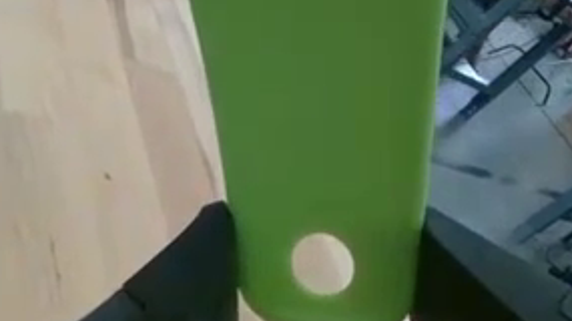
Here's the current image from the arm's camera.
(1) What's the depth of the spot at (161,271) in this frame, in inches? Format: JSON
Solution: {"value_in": 3.0}
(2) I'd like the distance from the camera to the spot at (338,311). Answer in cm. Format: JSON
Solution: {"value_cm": 10.2}
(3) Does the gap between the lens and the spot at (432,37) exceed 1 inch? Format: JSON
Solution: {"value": true}
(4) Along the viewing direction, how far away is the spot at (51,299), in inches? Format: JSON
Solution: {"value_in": 11.8}
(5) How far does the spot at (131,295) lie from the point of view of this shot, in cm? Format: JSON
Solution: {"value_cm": 7.0}
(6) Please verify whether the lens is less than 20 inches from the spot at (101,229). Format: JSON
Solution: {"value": true}
